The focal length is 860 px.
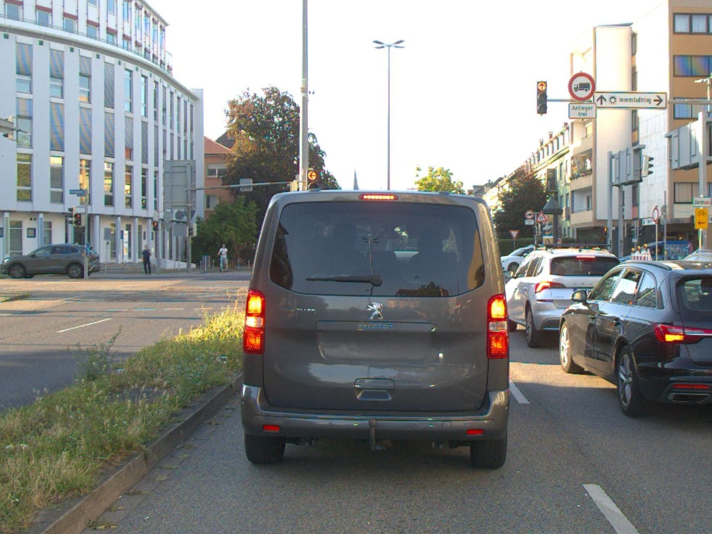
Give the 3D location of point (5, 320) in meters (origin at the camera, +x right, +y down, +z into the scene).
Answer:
(-7.88, 1.13, 19.85)

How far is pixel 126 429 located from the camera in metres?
5.98

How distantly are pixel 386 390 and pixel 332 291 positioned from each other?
28.0 inches

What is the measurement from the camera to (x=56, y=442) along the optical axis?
227 inches

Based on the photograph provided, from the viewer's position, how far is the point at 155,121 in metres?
73.7

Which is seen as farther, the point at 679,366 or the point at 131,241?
the point at 131,241

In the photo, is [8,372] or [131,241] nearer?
[8,372]

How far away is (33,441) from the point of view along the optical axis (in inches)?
241

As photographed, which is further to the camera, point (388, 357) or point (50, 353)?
point (50, 353)

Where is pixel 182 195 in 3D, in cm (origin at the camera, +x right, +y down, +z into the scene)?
(-1122, -444, 5626)

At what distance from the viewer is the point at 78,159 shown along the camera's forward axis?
6363 centimetres

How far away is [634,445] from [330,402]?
301 cm

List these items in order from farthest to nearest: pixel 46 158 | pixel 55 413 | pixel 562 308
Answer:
pixel 46 158, pixel 562 308, pixel 55 413

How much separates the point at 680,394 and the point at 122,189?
64.4 metres

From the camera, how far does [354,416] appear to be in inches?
216

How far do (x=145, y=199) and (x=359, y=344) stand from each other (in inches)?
2695

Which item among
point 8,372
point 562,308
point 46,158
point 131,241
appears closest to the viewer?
point 8,372

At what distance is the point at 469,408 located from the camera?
5.51 m

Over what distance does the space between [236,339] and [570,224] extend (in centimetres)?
6527

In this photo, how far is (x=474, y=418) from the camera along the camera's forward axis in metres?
5.47

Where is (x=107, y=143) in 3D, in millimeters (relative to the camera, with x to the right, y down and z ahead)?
(-18845, -8963, 66302)

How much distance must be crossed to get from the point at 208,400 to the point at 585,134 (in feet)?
225

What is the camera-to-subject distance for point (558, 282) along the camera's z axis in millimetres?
13039
